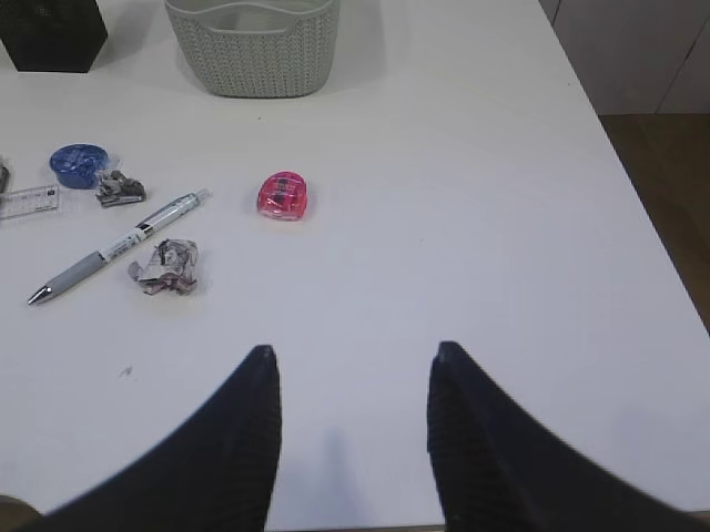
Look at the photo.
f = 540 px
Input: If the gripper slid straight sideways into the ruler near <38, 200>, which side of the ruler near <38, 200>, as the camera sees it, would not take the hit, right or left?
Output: left
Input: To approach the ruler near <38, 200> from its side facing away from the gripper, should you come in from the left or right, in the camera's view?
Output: left
